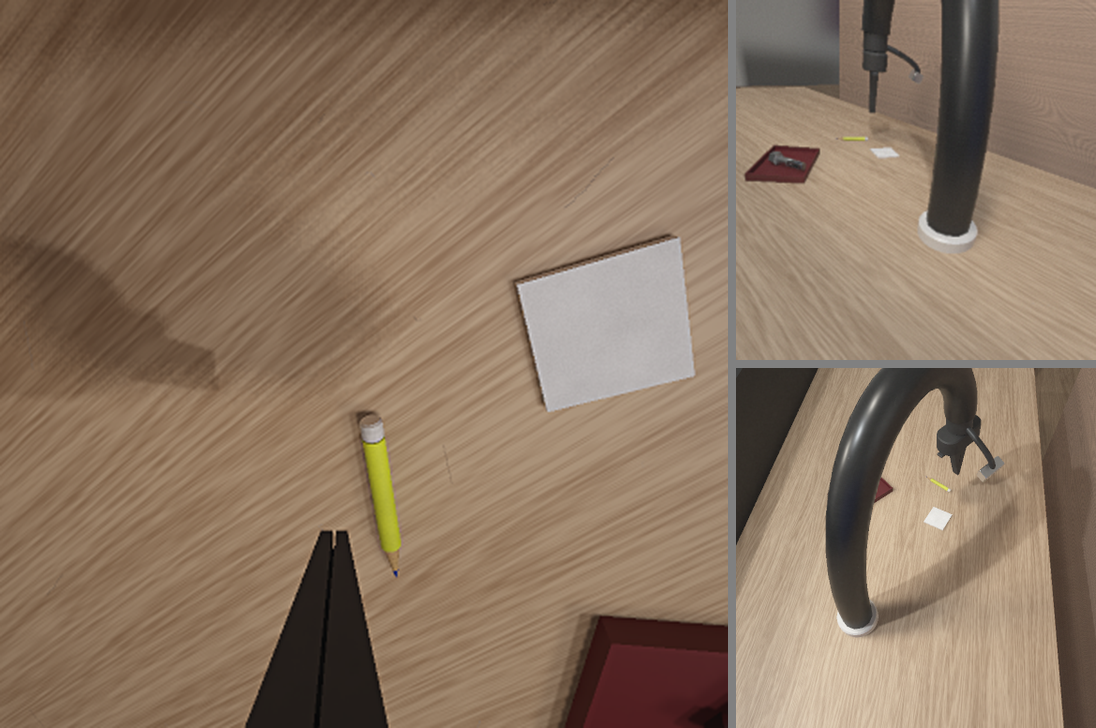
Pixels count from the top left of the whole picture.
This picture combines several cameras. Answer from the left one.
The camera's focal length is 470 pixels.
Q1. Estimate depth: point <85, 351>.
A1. 198 millimeters.

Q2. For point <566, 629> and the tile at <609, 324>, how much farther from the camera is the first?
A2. 78 millimeters.

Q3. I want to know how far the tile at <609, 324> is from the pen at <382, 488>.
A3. 113 millimeters.

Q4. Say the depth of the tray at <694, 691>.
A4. 260 millimeters.

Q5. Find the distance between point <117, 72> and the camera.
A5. 150 millimeters.

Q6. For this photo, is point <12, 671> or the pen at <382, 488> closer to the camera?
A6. The pen at <382, 488>.

